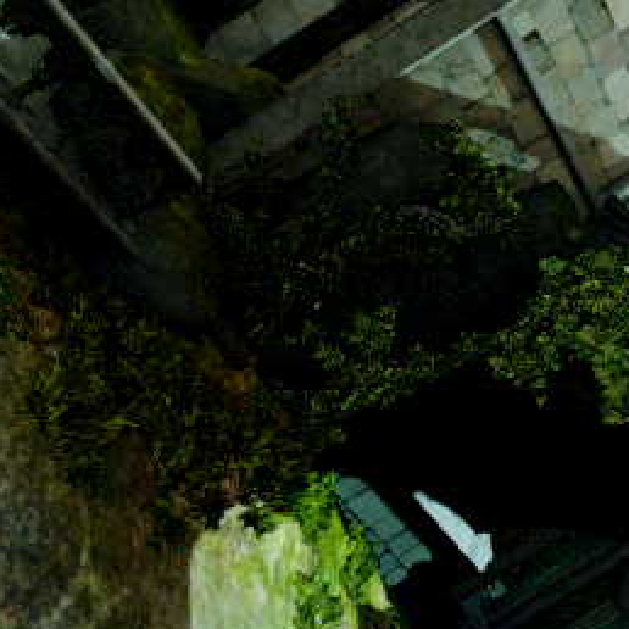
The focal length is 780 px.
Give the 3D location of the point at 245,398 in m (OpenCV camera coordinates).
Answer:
(-0.74, 0.84, 9.40)

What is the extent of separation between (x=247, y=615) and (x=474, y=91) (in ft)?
20.8

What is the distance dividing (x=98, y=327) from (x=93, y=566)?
7.06 ft

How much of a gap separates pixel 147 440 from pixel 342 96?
166 inches

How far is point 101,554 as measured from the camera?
7.14 m

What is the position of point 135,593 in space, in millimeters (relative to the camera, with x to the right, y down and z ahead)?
(-1435, 2184, 7325)

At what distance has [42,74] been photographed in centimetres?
716

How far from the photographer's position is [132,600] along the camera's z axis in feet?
23.8

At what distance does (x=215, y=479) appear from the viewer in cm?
858

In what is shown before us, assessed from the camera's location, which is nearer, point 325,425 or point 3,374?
point 3,374

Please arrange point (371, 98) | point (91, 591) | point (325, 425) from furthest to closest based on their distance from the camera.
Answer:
point (325, 425), point (371, 98), point (91, 591)

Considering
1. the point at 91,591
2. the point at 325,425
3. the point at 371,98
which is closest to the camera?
the point at 91,591

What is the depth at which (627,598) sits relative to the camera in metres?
18.1

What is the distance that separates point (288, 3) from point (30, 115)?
4.40 m

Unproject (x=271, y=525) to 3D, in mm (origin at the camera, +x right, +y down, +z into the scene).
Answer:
(-409, 2156, 9307)

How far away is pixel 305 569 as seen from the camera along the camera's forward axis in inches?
412

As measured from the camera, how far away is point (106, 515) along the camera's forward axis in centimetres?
736

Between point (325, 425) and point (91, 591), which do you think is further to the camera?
point (325, 425)

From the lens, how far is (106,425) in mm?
7635

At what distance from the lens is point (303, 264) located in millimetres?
9466

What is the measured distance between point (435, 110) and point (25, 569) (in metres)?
6.45

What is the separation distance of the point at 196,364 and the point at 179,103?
9.66 feet

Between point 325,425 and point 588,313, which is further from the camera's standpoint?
point 325,425
